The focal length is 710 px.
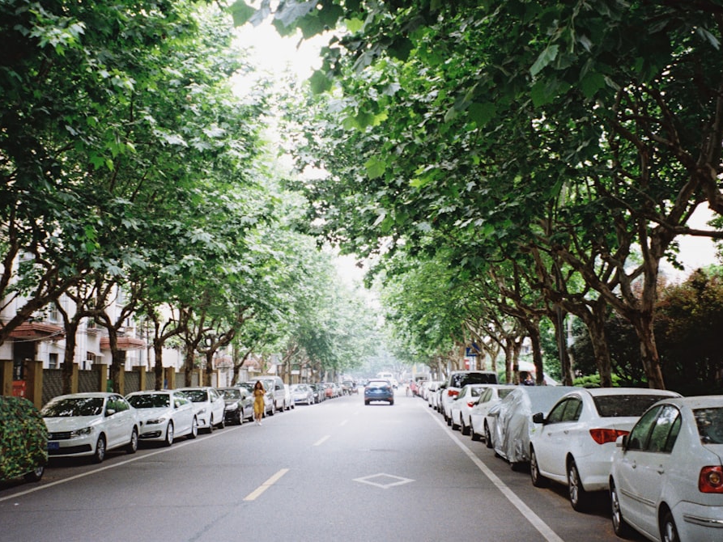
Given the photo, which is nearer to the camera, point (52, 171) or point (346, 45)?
point (346, 45)

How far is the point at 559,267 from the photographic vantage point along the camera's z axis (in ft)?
61.9

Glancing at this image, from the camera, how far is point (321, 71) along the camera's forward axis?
19.9 feet

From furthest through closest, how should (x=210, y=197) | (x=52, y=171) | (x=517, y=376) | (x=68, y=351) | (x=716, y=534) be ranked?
(x=517, y=376) > (x=68, y=351) > (x=210, y=197) > (x=52, y=171) > (x=716, y=534)

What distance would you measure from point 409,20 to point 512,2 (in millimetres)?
814

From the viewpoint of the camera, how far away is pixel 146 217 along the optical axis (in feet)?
48.5

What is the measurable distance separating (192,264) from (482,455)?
7.44m

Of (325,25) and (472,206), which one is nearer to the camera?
(325,25)

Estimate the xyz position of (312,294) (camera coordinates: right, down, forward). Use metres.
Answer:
(-2.55, 1.23, 36.65)

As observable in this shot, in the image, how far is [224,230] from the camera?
16.0 meters

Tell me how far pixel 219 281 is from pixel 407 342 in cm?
2953

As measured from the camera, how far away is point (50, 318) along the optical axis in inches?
1413

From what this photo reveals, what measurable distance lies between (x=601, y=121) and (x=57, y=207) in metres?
8.40

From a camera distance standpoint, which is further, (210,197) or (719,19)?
(210,197)

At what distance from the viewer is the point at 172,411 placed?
19.8 metres

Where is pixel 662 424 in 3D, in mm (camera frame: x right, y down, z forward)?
(2759, 1406, 6561)

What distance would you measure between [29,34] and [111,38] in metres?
1.71

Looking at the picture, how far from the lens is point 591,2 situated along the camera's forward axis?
4.87 metres

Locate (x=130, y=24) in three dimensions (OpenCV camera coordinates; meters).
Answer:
(-3.55, -3.79, 10.86)

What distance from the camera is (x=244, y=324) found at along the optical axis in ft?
123

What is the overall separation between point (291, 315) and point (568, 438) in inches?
1009

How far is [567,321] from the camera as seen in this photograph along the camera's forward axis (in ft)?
110

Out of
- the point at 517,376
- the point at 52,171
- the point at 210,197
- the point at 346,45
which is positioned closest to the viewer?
the point at 346,45
